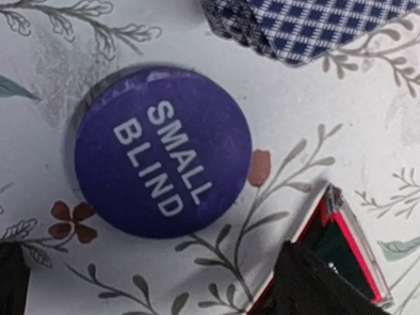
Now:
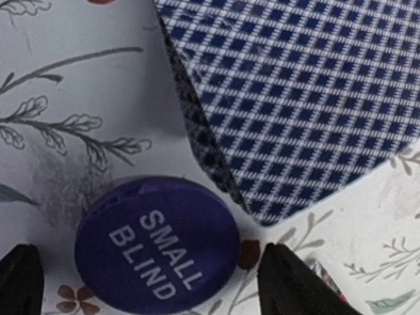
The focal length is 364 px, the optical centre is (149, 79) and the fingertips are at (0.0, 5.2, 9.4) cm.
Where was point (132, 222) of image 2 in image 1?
[139, 115]
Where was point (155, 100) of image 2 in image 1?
out of view
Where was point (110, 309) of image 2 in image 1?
[109, 232]
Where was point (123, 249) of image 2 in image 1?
[127, 149]
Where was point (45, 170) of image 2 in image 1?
[50, 58]
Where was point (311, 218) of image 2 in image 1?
[321, 130]
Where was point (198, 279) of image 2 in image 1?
[207, 191]
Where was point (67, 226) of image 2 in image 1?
[68, 125]
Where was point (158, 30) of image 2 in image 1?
out of view
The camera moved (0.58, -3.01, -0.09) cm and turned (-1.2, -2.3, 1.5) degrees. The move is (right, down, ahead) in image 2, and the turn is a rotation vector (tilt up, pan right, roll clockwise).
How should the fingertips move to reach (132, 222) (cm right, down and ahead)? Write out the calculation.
Match in image 1: (139, 115)
Lens distortion: small
Without the rotation = (139, 115) rotated by (1.2, 2.3, -1.5) degrees = (154, 107)
Disparity in y = 107 - 222 = -115 px
Pixels from centre = 107 - 79 = 28 px
Depth = (focal length * move down - pixels from centre * move ahead) / disparity = (364 * (-3.01) - 28 * (-0.09)) / (-115) = (-1095.64 - (-2.52)) / (-115) = -1093.12 / (-115) = 9.5 cm
Right of the camera: about -0.5 cm
Down from the camera: about 4.0 cm
Offset = (right, down, depth) - fingertips = (-0.5, 4.0, 9.5) - (0.0, 5.2, 9.4) = (-0.5, -1.2, 0.1) cm
Is that point where the fingertips would close? maybe
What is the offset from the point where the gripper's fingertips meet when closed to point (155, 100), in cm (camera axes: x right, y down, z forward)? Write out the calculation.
Match in image 1: out of view, so can't triangulate
Estimated depth: about 8.9 cm
Right of the camera = (x - centre x) * depth / focal length = (155 - 149) * 8.9 / 364 = 0.1 cm
Down from the camera = (y - centre y) * depth / focal length = (100 - 79) * 8.9 / 364 = 0.5 cm
Offset = (right, down, depth) - fingertips = (0.1, 0.5, 8.9) - (0.0, 5.2, 9.4) = (0.1, -4.7, -0.5) cm
Is that point where the fingertips would close? no
